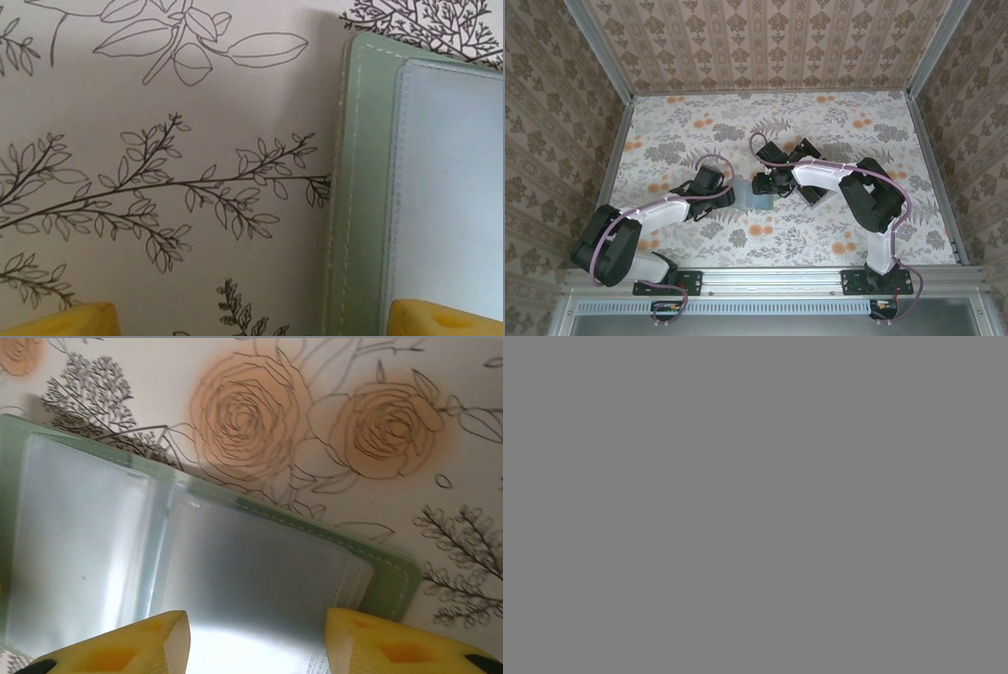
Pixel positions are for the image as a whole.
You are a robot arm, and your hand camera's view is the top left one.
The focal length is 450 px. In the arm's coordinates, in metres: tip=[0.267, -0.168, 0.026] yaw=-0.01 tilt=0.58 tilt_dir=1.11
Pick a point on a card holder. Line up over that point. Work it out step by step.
Card holder: at (474, 226)
Going straight down, the gripper lands at: (240, 306)
Offset right in the image ≈ 0.060 m
Offset up in the image ≈ 0.018 m
Image right, in the arm's axes = (cos(yaw), sin(yaw)) = (cos(-0.01), sin(-0.01)) = (1.000, -0.010)
Image up, in the arm's axes = (-sin(yaw), cos(yaw)) = (0.010, 1.000)
Move = offset right × image right + offset up × image up = 0.060 × (1.000, -0.010) + 0.018 × (0.010, 1.000) = (0.060, 0.017) m
Target = tip + move = (0.267, -0.168) + (0.060, 0.017) = (0.327, -0.151) m
Distance to move = √(0.060² + 0.017²) = 0.062 m
Lined up already (within 0.02 m)? 0.062 ≥ 0.02, so no
